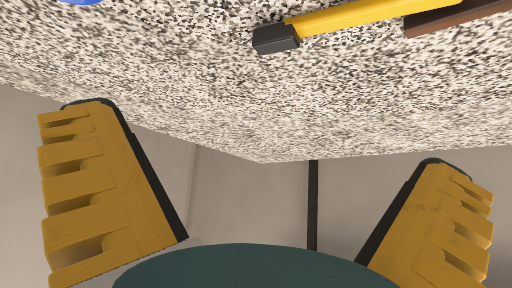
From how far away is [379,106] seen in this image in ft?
1.89

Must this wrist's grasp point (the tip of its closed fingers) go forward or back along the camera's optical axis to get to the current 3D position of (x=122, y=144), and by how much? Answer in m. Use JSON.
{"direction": "back", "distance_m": 0.032}

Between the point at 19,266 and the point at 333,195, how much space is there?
166.3 cm

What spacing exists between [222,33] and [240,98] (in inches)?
8.29

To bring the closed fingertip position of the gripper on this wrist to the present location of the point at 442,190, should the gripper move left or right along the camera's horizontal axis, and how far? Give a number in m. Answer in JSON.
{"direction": "right", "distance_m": 0.055}

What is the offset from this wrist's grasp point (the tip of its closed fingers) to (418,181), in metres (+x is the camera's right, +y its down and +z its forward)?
(0.050, 0.006, -0.019)

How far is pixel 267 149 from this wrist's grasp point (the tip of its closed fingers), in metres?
0.88

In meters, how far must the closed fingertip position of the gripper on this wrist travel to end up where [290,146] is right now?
0.82

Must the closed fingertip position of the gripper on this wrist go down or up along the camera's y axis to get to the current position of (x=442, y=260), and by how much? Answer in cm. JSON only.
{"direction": "down", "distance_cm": 2.2}

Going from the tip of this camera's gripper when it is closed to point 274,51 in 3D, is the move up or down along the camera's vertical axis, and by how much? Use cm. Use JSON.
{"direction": "up", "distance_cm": 12.0}

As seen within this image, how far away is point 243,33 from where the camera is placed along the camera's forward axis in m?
0.38

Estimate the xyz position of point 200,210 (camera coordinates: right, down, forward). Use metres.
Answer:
(-0.426, 0.510, 2.246)

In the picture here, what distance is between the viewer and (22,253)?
1.50 meters

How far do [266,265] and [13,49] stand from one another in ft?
1.93

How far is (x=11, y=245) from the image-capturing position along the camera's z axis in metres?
1.46

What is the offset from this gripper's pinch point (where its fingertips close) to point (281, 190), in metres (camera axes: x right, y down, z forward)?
(0.155, 0.285, 1.714)

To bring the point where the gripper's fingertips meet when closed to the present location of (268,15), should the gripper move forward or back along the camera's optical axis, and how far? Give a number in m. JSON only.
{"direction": "forward", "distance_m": 0.223}

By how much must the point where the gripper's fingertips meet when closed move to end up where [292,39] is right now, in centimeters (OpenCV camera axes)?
(3.7, -12.5, 21.5)

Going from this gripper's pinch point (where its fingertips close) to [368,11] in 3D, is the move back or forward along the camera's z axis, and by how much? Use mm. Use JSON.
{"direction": "forward", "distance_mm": 181}

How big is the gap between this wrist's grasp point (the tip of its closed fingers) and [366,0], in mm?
261
